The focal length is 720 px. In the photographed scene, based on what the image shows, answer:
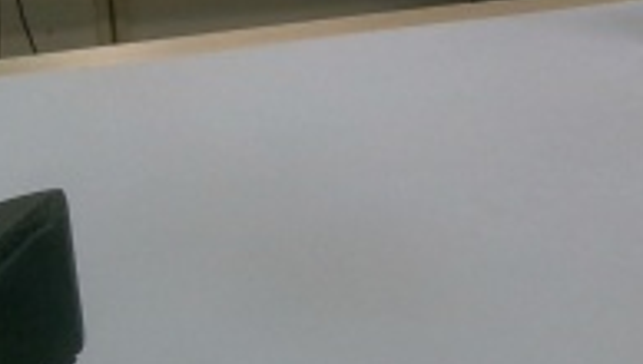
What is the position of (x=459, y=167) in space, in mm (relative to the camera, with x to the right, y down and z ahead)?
(65, -7, 340)

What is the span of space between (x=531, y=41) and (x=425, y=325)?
334 millimetres

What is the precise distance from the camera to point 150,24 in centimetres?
159.2

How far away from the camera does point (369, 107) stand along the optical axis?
0.397 meters

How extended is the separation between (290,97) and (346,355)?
0.208m

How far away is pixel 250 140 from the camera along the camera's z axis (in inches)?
14.03

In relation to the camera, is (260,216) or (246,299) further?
(260,216)

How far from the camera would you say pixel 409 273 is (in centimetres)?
26.5

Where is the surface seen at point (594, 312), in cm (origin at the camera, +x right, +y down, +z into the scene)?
(9.5, 4.5, 24.7)

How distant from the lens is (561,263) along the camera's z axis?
0.273 meters

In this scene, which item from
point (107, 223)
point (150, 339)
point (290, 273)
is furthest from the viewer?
point (107, 223)

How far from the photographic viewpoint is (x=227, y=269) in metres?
0.263

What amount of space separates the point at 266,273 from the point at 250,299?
0.054 ft

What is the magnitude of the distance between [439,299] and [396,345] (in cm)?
2.9

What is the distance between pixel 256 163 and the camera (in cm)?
33.6

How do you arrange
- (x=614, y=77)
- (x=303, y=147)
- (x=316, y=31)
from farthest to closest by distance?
(x=316, y=31) → (x=614, y=77) → (x=303, y=147)

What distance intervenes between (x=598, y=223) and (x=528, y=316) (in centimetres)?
7.5

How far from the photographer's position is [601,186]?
1.073 feet

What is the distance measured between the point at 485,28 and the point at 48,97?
31.4cm

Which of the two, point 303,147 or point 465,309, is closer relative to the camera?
point 465,309

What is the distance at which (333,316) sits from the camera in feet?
0.796

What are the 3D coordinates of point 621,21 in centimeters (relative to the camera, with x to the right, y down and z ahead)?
(24.1, -12.9, 56.6)

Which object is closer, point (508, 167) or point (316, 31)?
point (508, 167)
